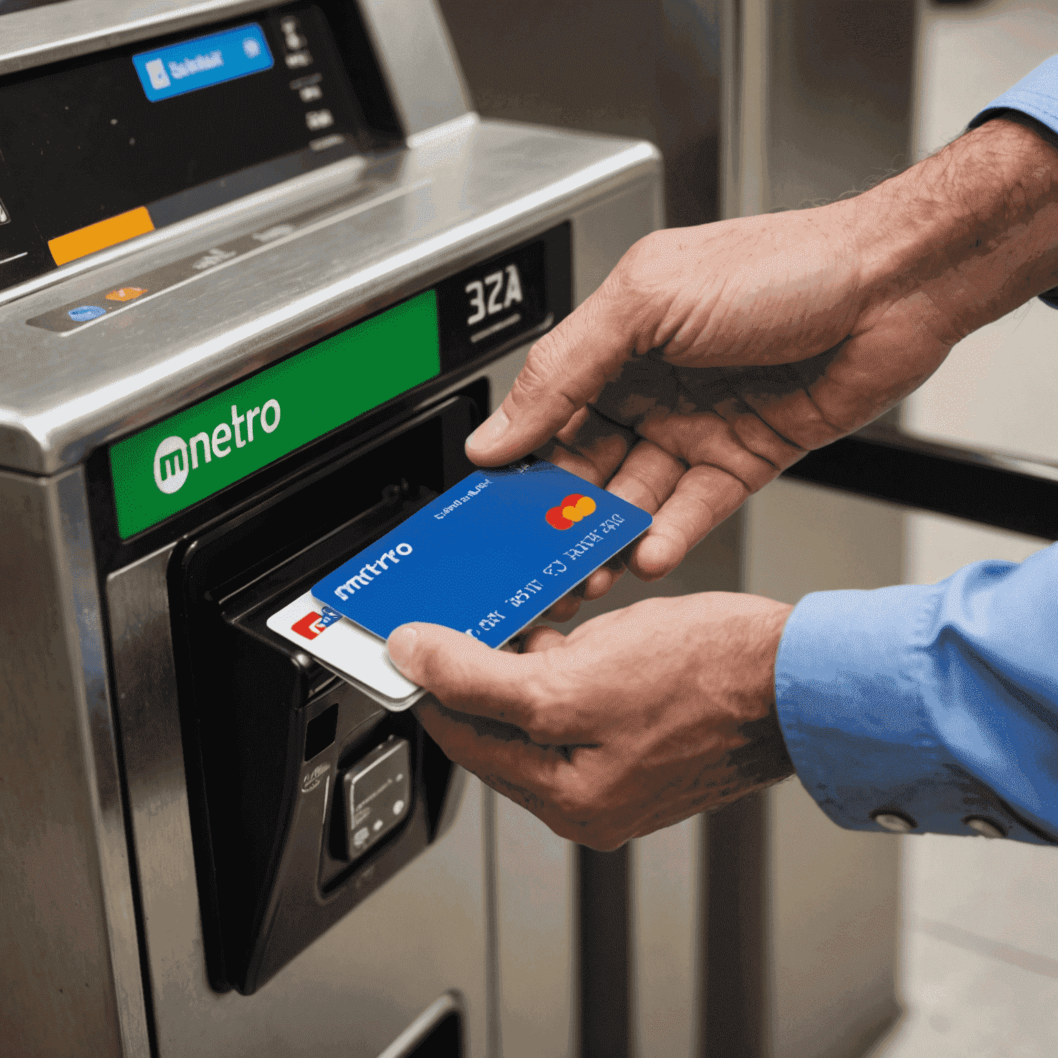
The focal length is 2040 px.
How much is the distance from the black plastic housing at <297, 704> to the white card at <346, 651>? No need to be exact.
2 centimetres.
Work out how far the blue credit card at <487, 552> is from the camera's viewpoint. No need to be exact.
61 centimetres.
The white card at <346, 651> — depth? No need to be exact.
58 centimetres.
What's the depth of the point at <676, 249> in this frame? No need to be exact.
68 centimetres.
